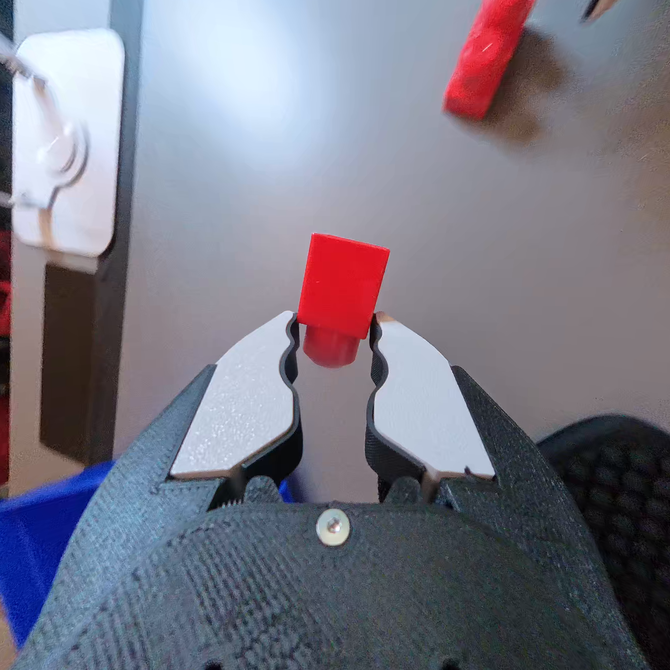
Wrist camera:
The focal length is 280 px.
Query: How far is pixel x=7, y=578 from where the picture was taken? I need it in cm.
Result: 27.7 cm or so.
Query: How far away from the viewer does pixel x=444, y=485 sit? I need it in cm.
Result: I'd estimate 6.1 cm.
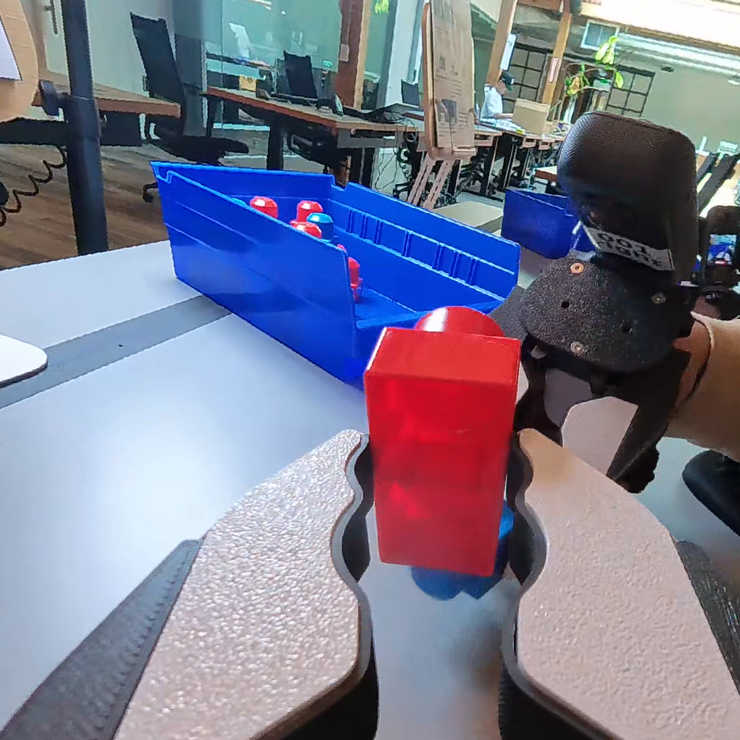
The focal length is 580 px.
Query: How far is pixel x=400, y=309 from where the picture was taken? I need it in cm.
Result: 66.1 cm or so.
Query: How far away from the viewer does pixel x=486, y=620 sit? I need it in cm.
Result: I'd estimate 25.6 cm.
